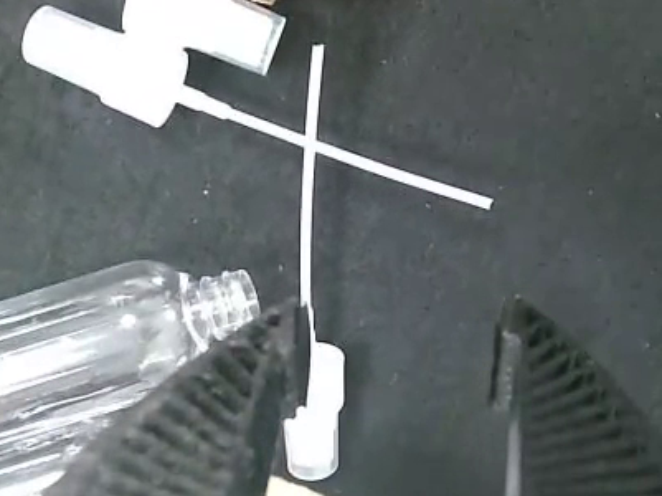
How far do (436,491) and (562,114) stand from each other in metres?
0.138

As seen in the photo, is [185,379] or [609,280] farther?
[609,280]

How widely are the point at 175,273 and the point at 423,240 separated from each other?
8.1 centimetres

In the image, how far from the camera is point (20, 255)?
24.7 centimetres

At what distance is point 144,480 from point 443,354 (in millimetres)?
169

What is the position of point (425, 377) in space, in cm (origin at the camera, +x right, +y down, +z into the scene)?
(3.2, 4.4, 25.6)

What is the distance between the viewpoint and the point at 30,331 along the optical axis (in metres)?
0.243

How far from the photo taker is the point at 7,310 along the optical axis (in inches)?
9.73

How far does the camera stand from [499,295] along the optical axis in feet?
0.808

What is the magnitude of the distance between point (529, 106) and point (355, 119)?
54 millimetres

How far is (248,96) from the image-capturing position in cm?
23.0

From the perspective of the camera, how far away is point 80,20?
0.217 m

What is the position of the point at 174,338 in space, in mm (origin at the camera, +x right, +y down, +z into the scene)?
(-49, 28, 239)

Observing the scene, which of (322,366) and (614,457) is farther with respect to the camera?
(322,366)

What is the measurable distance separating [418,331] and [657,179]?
0.091 metres

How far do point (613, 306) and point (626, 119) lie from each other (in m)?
0.062

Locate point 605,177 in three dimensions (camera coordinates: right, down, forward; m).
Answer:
(0.087, -0.022, 0.234)

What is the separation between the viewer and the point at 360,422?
0.261 metres

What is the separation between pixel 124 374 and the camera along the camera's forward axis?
0.242 meters

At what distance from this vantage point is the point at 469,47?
22.4 cm

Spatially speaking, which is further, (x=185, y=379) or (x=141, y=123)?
(x=141, y=123)
